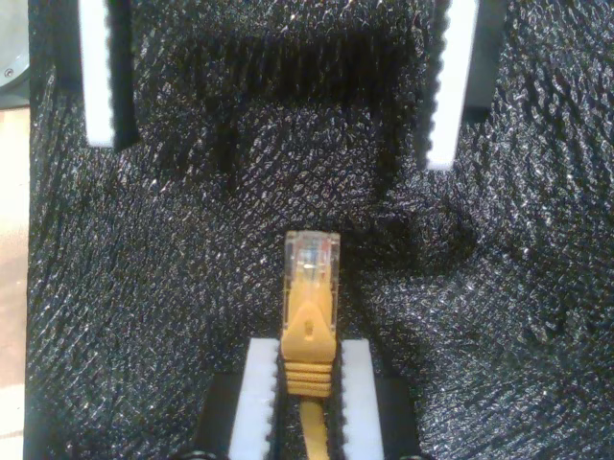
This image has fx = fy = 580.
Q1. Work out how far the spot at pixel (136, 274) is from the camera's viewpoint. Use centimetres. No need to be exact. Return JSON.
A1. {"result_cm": 41}

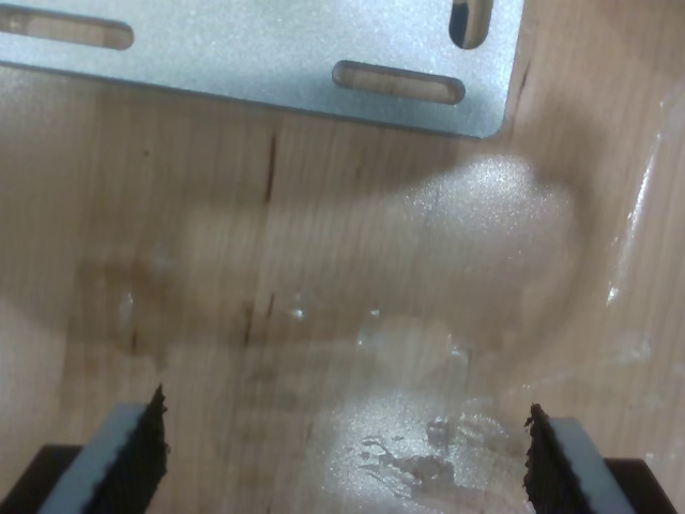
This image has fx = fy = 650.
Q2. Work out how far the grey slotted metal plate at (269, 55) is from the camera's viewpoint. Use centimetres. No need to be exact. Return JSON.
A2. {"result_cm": 15}

